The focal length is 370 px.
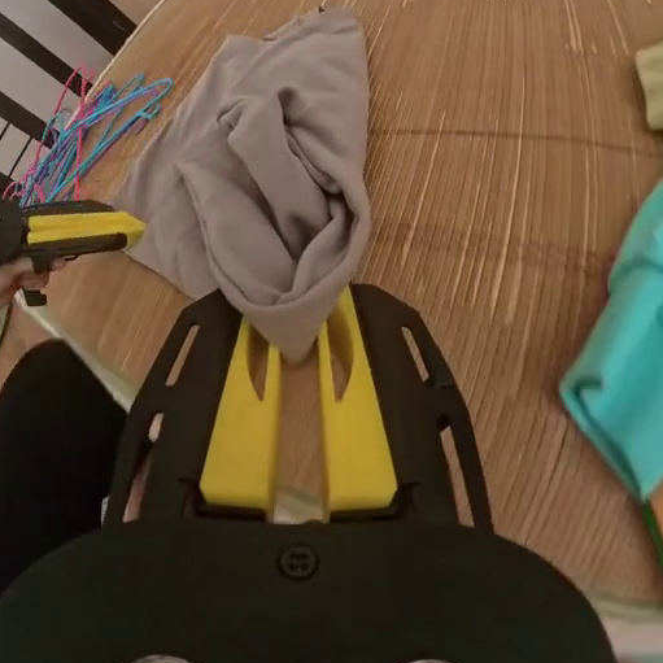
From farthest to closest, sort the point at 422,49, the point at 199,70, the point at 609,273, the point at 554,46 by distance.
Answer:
the point at 199,70
the point at 422,49
the point at 554,46
the point at 609,273

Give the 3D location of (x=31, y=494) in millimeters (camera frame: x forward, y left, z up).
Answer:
(286, 305, -186)

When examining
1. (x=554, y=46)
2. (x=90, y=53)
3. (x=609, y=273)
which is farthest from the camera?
(x=90, y=53)

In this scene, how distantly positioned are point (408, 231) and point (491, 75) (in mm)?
165

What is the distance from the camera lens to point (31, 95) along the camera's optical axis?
181.1 centimetres

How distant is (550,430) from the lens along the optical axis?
17.7cm

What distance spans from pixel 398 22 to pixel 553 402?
0.39m

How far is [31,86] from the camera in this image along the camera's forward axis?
1.78m

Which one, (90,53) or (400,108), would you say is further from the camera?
(90,53)

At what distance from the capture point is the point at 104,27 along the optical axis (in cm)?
196.3

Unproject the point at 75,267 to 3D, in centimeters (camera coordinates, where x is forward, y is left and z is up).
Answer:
(43.1, 35.9, 8.0)

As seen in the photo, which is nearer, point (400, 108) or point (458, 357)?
point (458, 357)

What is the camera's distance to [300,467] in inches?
8.73

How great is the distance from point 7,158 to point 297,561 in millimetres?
3300

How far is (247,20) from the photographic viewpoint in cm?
44.2

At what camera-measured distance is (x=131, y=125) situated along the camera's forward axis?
47.7 centimetres

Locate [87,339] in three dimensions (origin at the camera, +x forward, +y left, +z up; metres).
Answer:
(0.367, 0.281, -0.017)

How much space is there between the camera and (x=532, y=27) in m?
0.24

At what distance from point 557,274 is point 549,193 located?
0.186 feet

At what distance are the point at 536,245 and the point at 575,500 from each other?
0.481 feet

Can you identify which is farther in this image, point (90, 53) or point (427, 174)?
point (90, 53)

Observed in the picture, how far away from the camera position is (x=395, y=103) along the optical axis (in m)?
0.27

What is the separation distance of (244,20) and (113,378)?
0.58 m
